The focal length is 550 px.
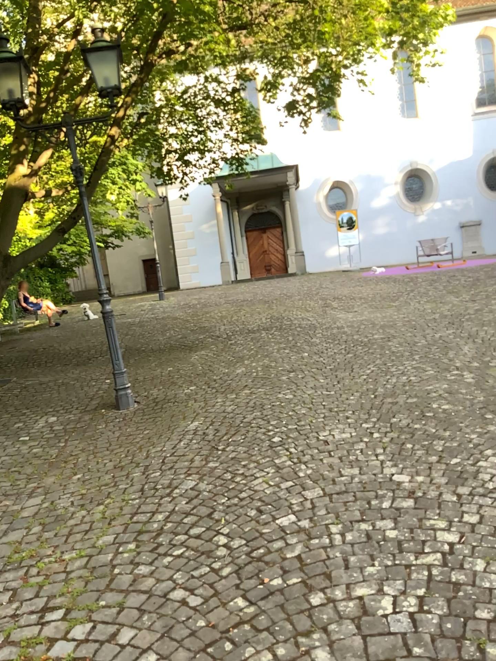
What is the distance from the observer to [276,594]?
210 cm

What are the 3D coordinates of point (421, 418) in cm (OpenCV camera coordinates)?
(120, 66, 377)

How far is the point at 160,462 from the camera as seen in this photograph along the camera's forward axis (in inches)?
150

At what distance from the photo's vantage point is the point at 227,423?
4426 mm

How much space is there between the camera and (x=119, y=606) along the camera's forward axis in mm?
2188

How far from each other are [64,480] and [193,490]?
43.1 inches

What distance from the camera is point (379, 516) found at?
2.53 m

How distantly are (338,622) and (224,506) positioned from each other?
1128 millimetres

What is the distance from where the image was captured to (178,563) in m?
2.44

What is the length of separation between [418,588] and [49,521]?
2.08 metres

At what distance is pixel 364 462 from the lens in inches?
126

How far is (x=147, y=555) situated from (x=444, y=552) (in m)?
1.31

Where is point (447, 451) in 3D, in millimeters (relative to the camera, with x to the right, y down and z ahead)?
(1147, 738, 3131)

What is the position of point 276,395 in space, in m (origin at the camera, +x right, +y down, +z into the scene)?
(0.27, 0.66, 4.99)

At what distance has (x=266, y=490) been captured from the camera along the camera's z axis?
9.96 feet

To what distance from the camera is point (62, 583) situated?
7.97ft
